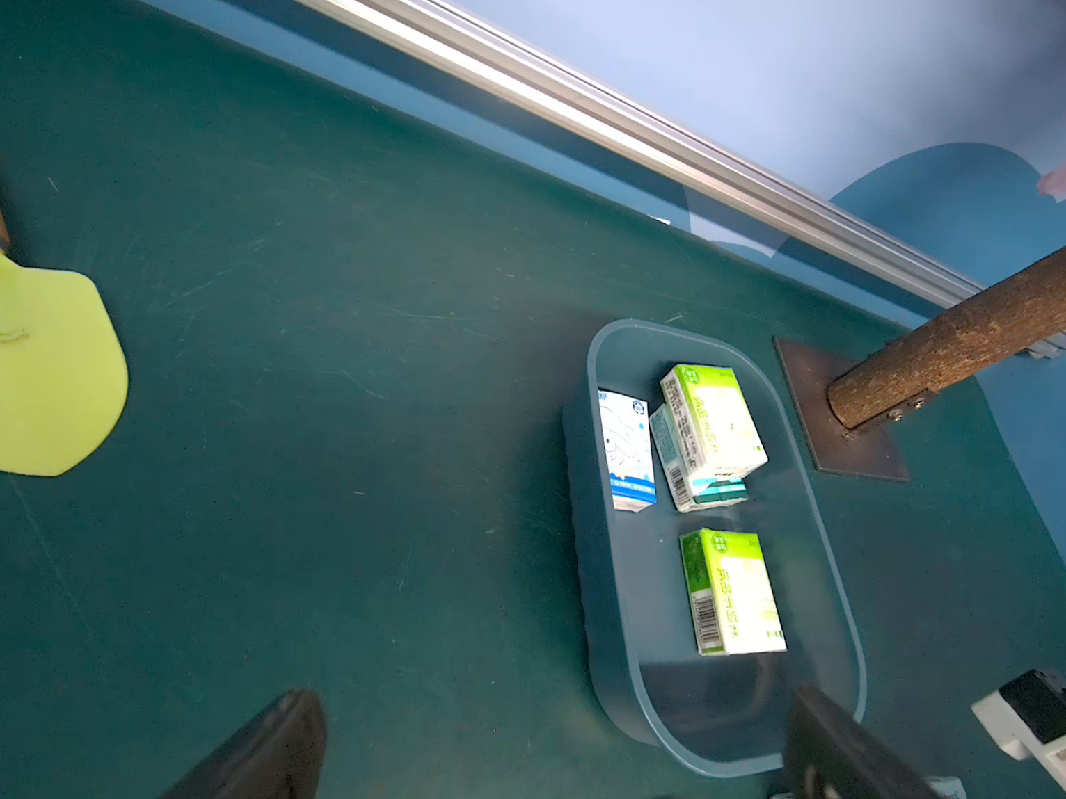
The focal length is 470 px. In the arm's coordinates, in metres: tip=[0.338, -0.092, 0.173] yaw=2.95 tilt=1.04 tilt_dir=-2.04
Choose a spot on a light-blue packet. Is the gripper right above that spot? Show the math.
Light-blue packet: at (625, 450)
Going straight down, the gripper lands at: (418, 692)
Gap right in the image ≈ 0.108 m
Gap up in the image ≈ 0.127 m
Image right, in the arm's axes = (cos(yaw), sin(yaw)) = (cos(2.95), sin(2.95)) = (-0.982, 0.190)
Image up, in the arm's axes = (-sin(yaw), cos(yaw)) = (-0.190, -0.982)
Move = gap right × image right + gap up × image up = 0.108 × (-0.982, 0.190) + 0.127 × (-0.190, -0.982) = (-0.130, -0.104) m
Goal = tip + move = (0.338, -0.092) + (-0.130, -0.104) = (0.208, -0.196) m
Length of the move = √((-0.130)² + (-0.104)²) = 0.166 m
Lined up (within 0.02 m)? 0.166 ≥ 0.02, so no
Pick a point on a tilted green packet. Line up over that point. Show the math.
Tilted green packet: at (712, 423)
Going straight down, the gripper lands at: (418, 692)
Gap right in the image ≈ 0.159 m
Gap up in the image ≈ 0.143 m
Image right, in the arm's axes = (cos(yaw), sin(yaw)) = (cos(2.95), sin(2.95)) = (-0.982, 0.190)
Image up, in the arm's axes = (-sin(yaw), cos(yaw)) = (-0.190, -0.982)
Move = gap right × image right + gap up × image up = 0.159 × (-0.982, 0.190) + 0.143 × (-0.190, -0.982) = (-0.183, -0.110) m
Goal = tip + move = (0.338, -0.092) + (-0.183, -0.110) = (0.155, -0.202) m
Length of the move = √((-0.183)² + (-0.110)²) = 0.214 m
Already lined up (within 0.02 m)? 0.214 ≥ 0.02, so no
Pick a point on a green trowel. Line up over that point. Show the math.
Green trowel: at (5, 367)
Going straight down, the gripper lands at: (418, 692)
Gap right in the image ≈ -0.195 m
Gap up in the image ≈ 0.116 m
Image right, in the arm's axes = (cos(yaw), sin(yaw)) = (cos(2.95), sin(2.95)) = (-0.982, 0.190)
Image up, in the arm's axes = (-sin(yaw), cos(yaw)) = (-0.190, -0.982)
Move = gap right × image right + gap up × image up = -0.195 × (-0.982, 0.190) + 0.116 × (-0.190, -0.982) = (0.169, -0.151) m
Goal = tip + move = (0.338, -0.092) + (0.169, -0.151) = (0.507, -0.243) m
Length of the move = √(0.169² + (-0.151)²) = 0.227 m
Already lined up (within 0.02 m)? 0.227 ≥ 0.02, so no
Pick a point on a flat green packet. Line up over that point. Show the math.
Flat green packet: at (731, 590)
Going straight down, the gripper lands at: (418, 692)
Gap right in the image ≈ 0.177 m
Gap up in the image ≈ 0.051 m
Image right, in the arm's axes = (cos(yaw), sin(yaw)) = (cos(2.95), sin(2.95)) = (-0.982, 0.190)
Image up, in the arm's axes = (-sin(yaw), cos(yaw)) = (-0.190, -0.982)
Move = gap right × image right + gap up × image up = 0.177 × (-0.982, 0.190) + 0.051 × (-0.190, -0.982) = (-0.184, -0.016) m
Goal = tip + move = (0.338, -0.092) + (-0.184, -0.016) = (0.154, -0.108) m
Length of the move = √((-0.184)² + (-0.016)²) = 0.185 m
Already lined up (within 0.02 m)? 0.185 ≥ 0.02, so no
